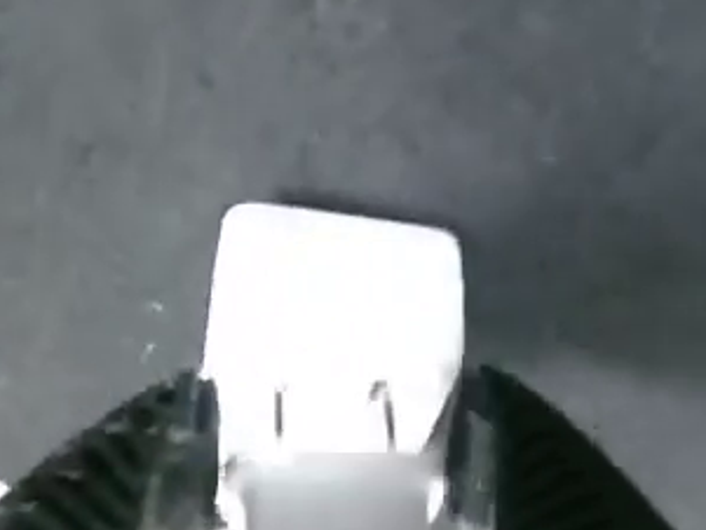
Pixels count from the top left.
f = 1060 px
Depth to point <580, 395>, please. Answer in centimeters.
~15.3 centimeters
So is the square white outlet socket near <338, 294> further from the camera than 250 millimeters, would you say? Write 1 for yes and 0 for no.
0
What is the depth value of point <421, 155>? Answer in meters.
~0.125 meters
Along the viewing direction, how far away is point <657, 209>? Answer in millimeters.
~122 millimeters
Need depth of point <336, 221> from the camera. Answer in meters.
~0.131 meters
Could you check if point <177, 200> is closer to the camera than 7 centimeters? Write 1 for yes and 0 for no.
0
